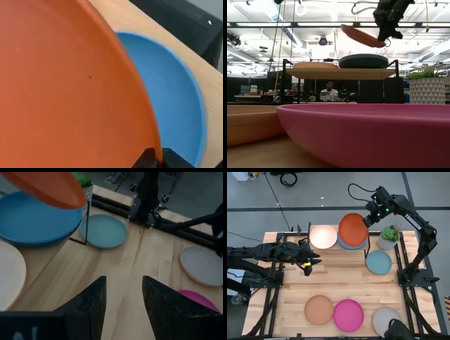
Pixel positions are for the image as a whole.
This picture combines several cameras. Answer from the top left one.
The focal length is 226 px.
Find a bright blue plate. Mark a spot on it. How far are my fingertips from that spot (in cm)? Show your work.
Where the fingertips would meet: at (160, 155), depth ≈ 10.9 cm
Bright blue plate: at (178, 110), depth ≈ 21.2 cm
Ahead = object depth − fingertip depth = 21.2 − 10.9 = 10.3 cm
Right of the fingertips ≈ 2.7 cm
Down from the fingertips ≈ -2.4 cm
Straight-line distance = √(ahead² + right² + down²) = √(10.3² + 2.7² + (-2.4)²) = 10.9 cm
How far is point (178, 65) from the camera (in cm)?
20.6
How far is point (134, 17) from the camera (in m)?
0.283
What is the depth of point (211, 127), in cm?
24.2
